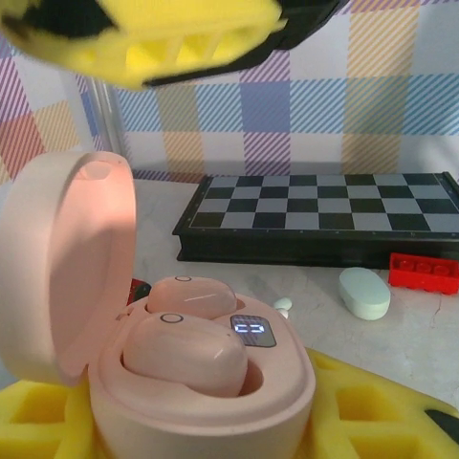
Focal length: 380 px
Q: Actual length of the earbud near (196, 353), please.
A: 2 centimeters.
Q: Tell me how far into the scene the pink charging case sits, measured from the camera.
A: 7 centimeters.
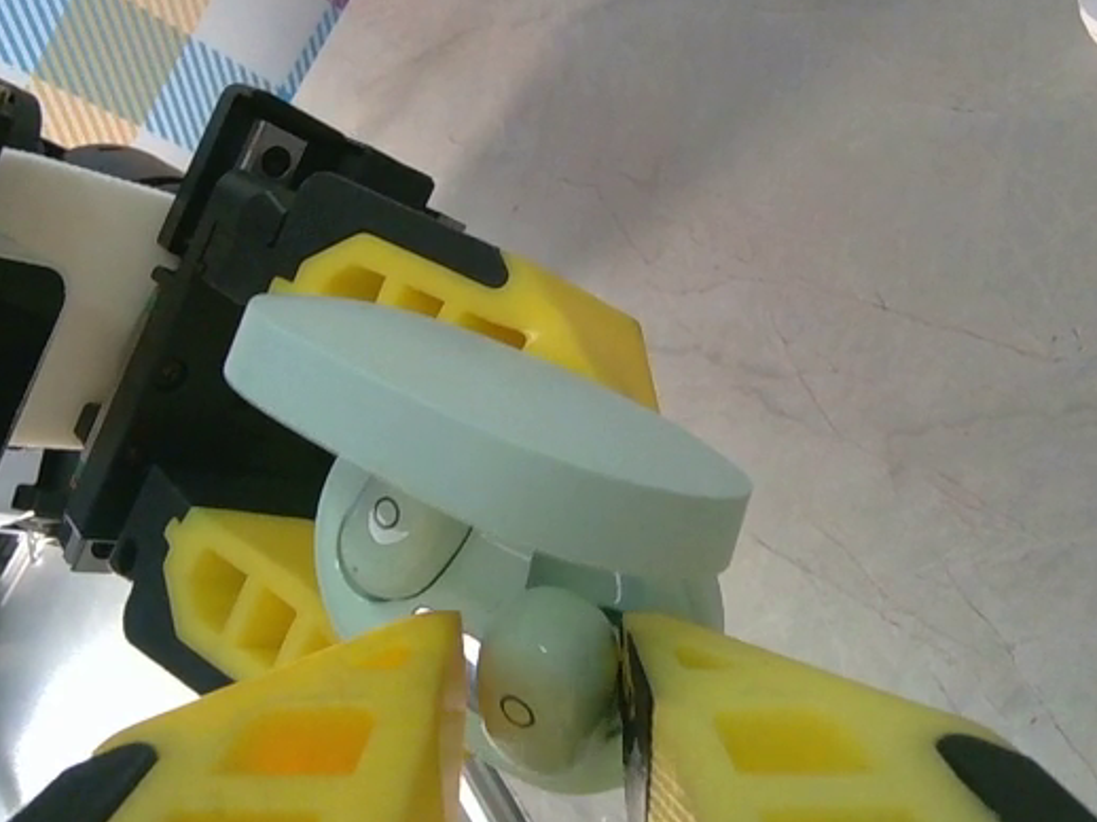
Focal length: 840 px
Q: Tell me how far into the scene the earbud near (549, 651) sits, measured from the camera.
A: 8 centimeters.
